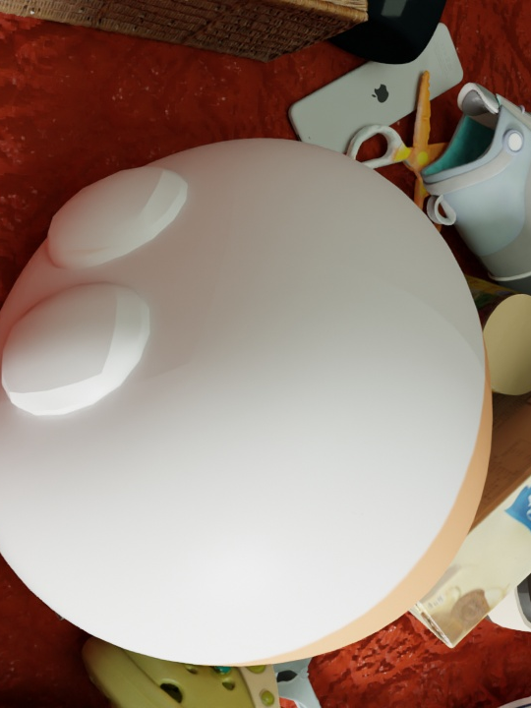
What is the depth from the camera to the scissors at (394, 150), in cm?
64.7
